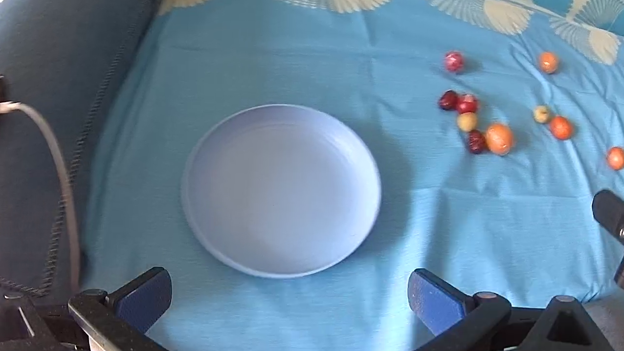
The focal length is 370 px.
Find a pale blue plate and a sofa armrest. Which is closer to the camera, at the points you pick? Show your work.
Pale blue plate: pixel (281, 189), depth ≈ 38.7 cm
Sofa armrest: pixel (34, 92), depth ≈ 28.2 cm
Comparison: 28.2 < 38.7
Closer to the camera: sofa armrest
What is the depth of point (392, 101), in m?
0.46
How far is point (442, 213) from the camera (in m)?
0.38
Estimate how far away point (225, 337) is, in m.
0.32
